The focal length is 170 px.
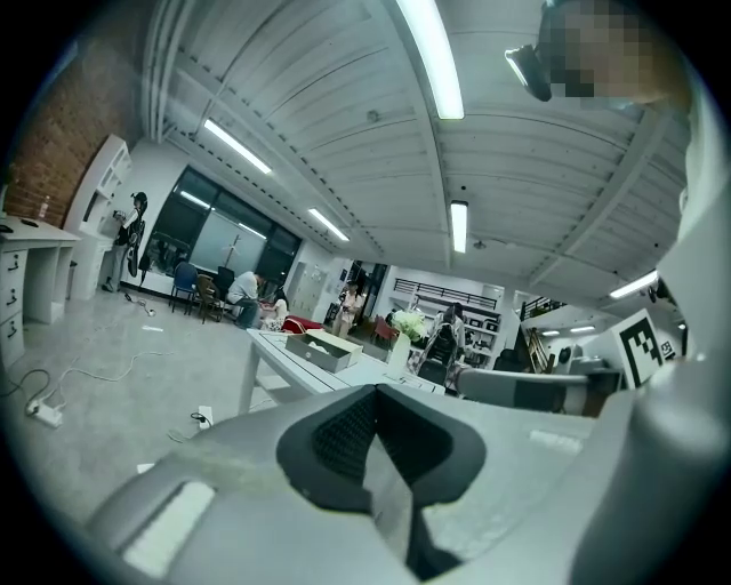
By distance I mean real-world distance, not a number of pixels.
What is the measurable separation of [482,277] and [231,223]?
222.83 inches

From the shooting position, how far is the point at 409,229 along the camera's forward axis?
307.0 centimetres

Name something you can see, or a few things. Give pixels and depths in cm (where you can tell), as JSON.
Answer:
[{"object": "open grey box", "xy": [326, 349]}, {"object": "white table", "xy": [287, 355], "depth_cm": 53.5}]

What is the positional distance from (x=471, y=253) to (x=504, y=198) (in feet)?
5.041

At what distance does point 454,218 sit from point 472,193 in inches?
16.20

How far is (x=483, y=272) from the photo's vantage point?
3.441 m

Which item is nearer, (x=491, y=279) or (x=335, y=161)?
(x=335, y=161)

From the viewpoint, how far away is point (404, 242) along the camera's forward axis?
3.711 metres

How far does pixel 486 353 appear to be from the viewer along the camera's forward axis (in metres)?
2.839

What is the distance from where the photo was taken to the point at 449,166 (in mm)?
1525

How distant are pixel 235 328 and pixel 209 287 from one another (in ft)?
2.903

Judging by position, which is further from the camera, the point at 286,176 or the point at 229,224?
the point at 229,224

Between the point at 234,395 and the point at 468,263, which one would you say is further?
the point at 468,263

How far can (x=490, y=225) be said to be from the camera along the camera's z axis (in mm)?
2147

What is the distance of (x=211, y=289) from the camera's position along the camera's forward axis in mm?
2432

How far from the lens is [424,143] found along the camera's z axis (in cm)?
137.4

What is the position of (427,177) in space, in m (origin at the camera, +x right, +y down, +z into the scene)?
(0.700, -1.476, 1.817)

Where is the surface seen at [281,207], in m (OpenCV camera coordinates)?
(-2.136, -2.176, 3.613)
